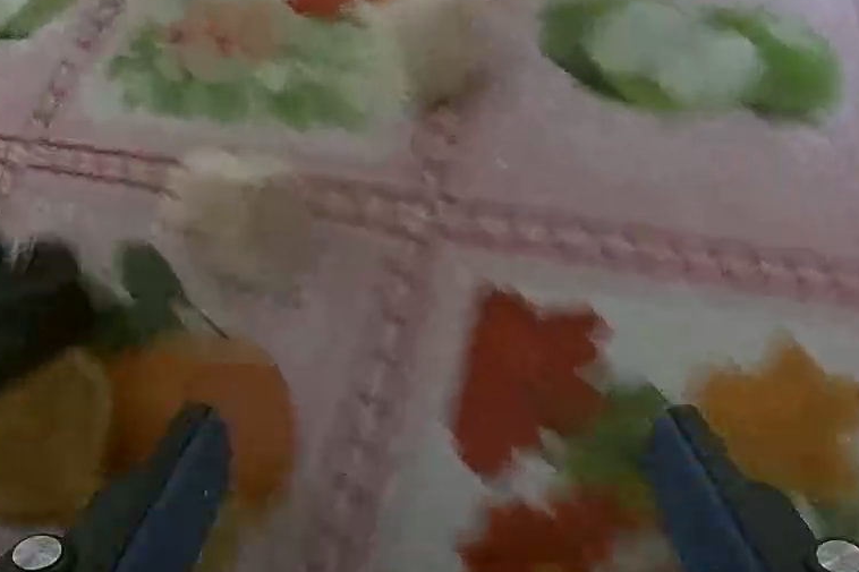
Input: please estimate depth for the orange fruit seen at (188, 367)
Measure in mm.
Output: ~146 mm
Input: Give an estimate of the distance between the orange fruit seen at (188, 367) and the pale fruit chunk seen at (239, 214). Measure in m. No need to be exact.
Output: ~0.04 m
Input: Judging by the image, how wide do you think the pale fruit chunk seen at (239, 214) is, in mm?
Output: ~34 mm
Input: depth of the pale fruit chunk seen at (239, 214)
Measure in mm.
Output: ~145 mm
